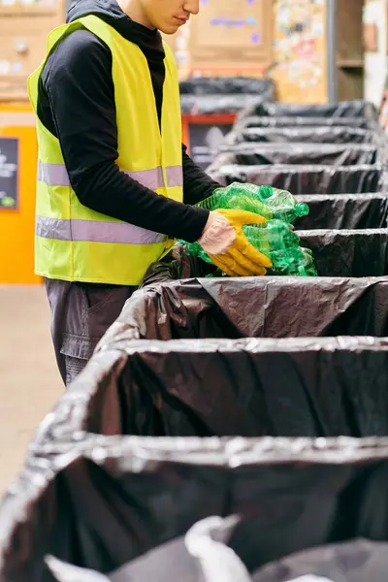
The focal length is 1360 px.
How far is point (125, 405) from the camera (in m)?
2.747
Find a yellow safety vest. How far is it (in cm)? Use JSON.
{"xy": [139, 159], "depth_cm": 345.9}
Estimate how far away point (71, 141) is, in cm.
326.6
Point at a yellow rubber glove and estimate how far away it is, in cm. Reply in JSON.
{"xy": [233, 243], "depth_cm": 336.6}
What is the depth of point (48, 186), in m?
3.516
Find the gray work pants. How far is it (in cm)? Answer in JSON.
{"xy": [81, 320], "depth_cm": 354.3}
